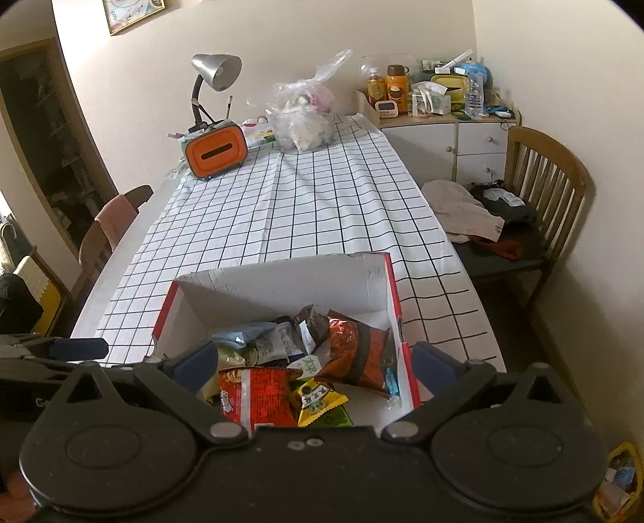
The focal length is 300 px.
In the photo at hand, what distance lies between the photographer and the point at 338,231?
54.9 centimetres

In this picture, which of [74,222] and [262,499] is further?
[74,222]

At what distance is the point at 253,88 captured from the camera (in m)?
1.043

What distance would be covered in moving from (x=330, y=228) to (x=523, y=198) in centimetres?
88.2

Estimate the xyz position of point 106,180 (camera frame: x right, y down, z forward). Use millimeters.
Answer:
(-2154, -957, 2398)

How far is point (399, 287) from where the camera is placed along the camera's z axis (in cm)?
42.2

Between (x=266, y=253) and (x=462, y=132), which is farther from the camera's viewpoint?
(x=462, y=132)

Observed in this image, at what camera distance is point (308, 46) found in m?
0.935

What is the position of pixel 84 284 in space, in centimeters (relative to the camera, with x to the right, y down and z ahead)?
(-184.1, 8.6, 184.7)

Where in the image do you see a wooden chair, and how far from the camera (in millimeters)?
(539, 193), 843 millimeters

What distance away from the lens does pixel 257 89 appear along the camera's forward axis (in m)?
1.046

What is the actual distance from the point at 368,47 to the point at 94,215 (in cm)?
328.3

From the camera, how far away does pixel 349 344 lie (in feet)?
1.007

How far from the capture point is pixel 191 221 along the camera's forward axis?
2.245 ft

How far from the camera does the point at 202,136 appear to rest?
761 millimetres

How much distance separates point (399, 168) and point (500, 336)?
2.633 ft

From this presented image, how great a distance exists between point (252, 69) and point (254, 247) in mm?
898

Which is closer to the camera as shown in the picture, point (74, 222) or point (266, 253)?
point (266, 253)

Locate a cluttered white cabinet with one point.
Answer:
[455,141]
